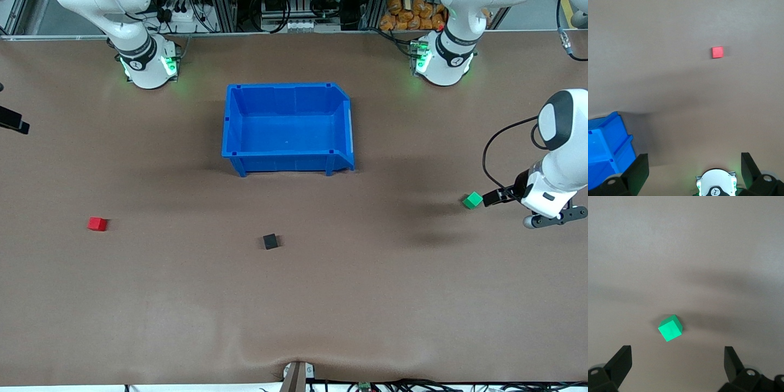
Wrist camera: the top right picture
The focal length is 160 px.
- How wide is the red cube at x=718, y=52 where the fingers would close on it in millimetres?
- about 39 mm
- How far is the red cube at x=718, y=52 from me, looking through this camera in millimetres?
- about 535 mm
